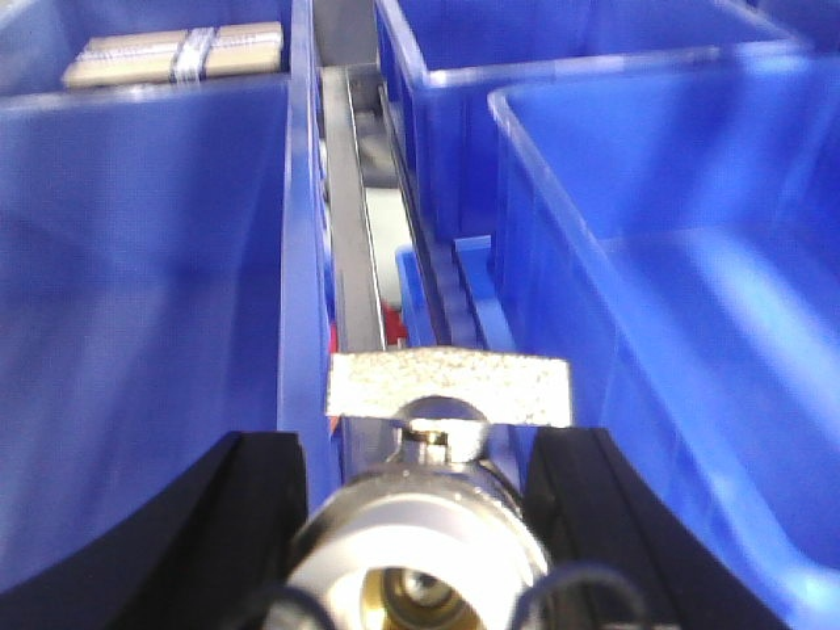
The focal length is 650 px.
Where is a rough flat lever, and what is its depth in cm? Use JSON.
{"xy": [449, 389], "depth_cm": 12.3}
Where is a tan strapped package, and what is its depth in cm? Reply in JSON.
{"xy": [177, 54], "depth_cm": 78.1}
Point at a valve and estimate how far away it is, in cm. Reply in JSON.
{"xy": [418, 553], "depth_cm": 9.1}
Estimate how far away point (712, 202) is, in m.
0.60
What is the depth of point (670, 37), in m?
0.74
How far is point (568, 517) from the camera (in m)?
0.09
